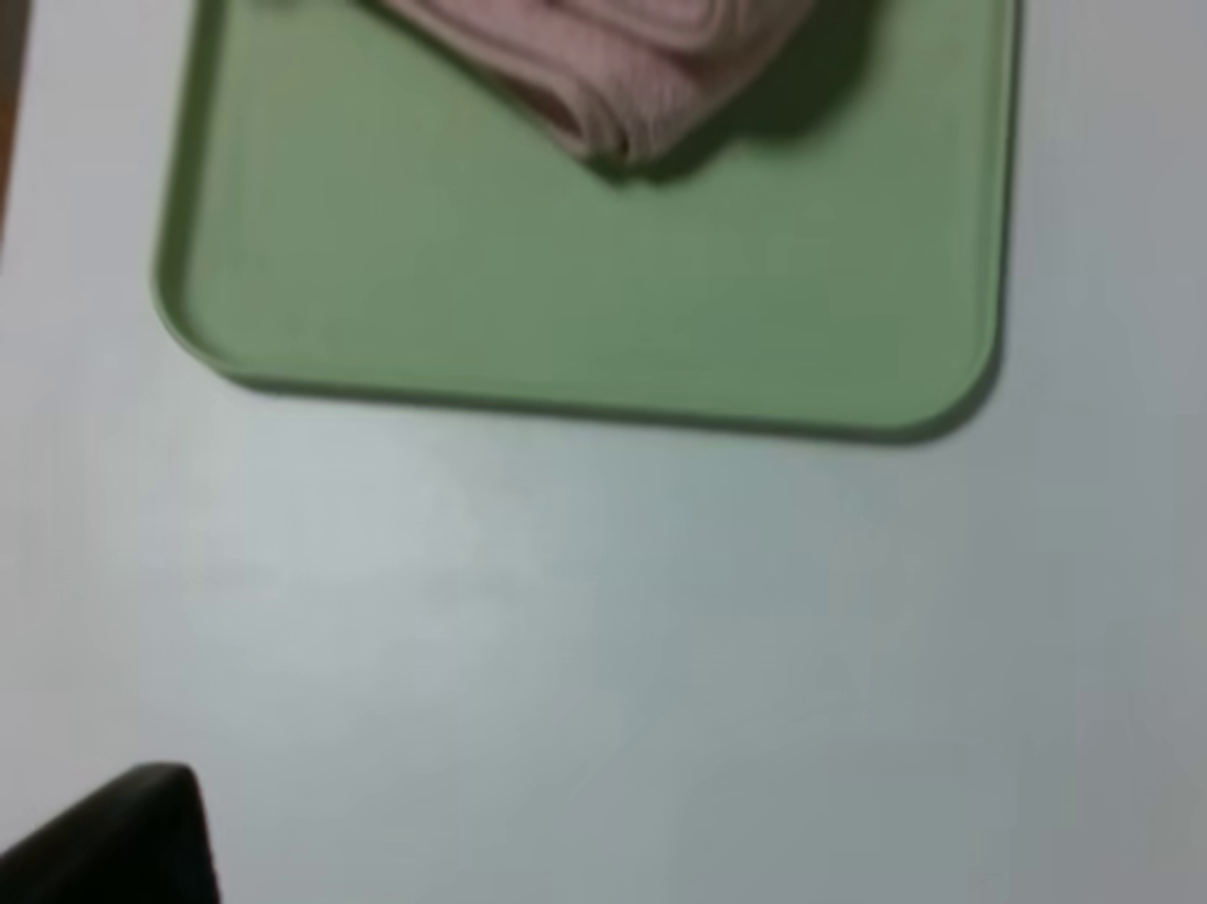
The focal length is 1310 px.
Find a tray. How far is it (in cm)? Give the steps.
Location: (581, 281)
Endpoints: (168, 173), (1004, 224)
Apparent size = √((1004 - 168)² + (224 - 173)²) = 838 px
Real size ≈ 25.8 cm
Depth = focal length × real size / apparent size = 1310 × 25.8 / 838 = 40.3 cm
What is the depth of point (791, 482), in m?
0.394
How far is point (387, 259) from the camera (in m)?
0.406
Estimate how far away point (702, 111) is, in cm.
39.8
